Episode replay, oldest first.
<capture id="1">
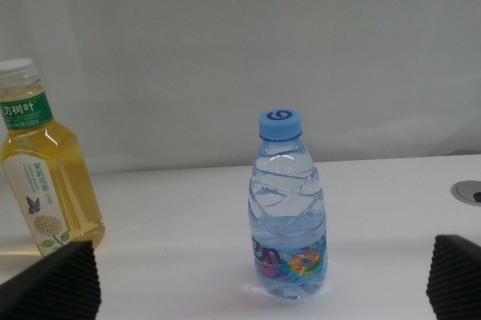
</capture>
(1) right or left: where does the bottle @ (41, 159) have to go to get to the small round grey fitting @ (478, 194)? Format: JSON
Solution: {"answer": "right"}
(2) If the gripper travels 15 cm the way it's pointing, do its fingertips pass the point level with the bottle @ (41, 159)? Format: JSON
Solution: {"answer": false}
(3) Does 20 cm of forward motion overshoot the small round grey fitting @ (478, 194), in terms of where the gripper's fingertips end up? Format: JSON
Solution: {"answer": false}
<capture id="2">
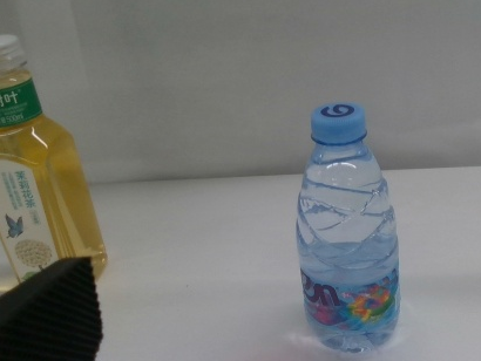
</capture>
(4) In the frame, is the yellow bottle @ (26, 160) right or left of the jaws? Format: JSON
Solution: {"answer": "left"}
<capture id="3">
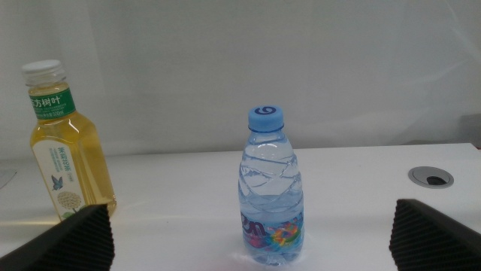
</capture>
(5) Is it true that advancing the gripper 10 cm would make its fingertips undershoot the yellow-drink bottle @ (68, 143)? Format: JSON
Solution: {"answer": true}
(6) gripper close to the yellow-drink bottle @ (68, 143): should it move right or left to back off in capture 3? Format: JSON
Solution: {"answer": "right"}
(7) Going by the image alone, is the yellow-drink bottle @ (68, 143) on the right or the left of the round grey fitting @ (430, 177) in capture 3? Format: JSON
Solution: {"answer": "left"}
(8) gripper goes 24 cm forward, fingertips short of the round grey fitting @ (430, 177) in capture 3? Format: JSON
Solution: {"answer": true}
